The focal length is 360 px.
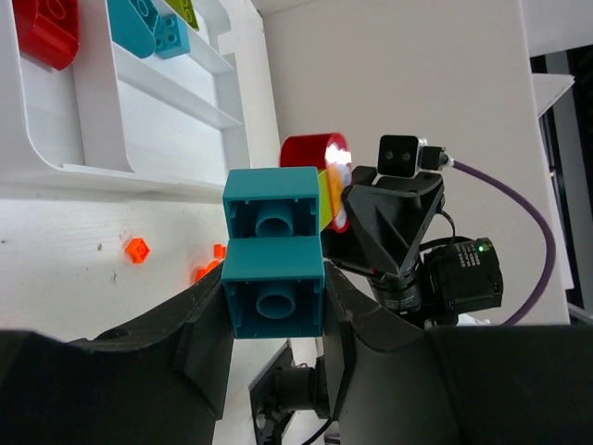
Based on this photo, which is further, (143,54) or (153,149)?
(153,149)

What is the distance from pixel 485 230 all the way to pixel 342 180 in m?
0.646

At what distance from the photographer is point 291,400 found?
0.539 metres

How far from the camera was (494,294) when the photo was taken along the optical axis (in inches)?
13.27

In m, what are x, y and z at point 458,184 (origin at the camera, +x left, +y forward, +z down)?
(-0.342, 0.773, -0.093)

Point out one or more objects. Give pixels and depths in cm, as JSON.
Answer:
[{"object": "teal brick", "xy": [273, 250], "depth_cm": 12.3}]

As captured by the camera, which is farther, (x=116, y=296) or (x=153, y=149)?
(x=153, y=149)

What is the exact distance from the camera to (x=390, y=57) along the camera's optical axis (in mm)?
801

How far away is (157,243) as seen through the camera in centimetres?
34.3

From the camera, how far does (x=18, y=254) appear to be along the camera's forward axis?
8.43 inches

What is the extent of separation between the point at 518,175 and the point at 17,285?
2.726ft

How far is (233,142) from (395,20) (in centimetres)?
53.6

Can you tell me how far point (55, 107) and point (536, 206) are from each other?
2.688 ft

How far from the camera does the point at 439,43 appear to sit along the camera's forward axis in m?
0.774

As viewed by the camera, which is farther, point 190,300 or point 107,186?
point 107,186

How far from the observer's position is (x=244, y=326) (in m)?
0.132

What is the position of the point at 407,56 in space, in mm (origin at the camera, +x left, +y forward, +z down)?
(-240, 792, -378)

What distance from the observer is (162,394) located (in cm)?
6.2
